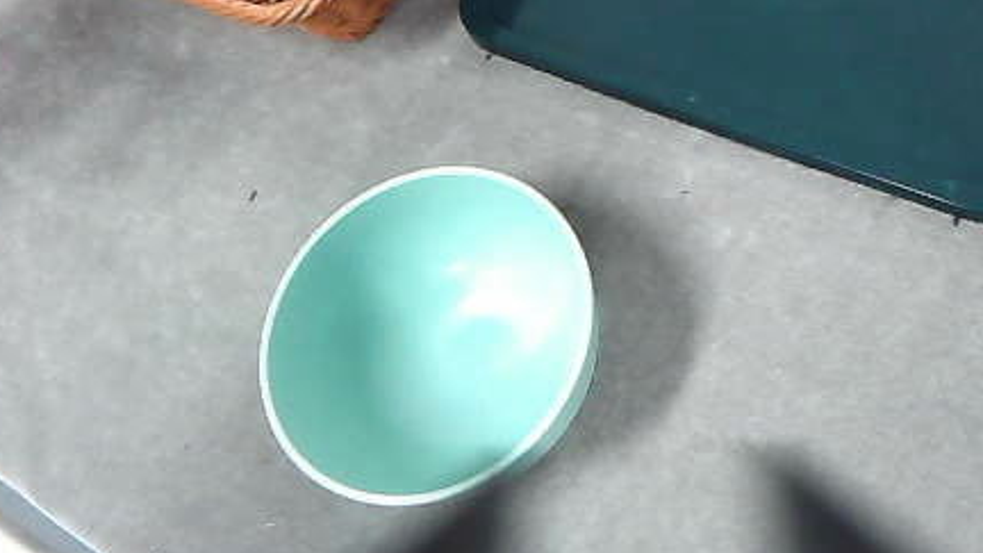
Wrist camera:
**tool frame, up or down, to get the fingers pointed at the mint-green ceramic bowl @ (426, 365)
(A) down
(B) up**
A

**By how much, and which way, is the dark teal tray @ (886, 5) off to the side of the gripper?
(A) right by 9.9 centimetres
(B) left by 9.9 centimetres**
A

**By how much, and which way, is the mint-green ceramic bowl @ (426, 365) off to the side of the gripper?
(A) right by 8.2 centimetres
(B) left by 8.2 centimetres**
B

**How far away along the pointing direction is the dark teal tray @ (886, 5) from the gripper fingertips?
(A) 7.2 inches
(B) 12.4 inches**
B

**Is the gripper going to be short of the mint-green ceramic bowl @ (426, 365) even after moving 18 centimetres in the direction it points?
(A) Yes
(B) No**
A

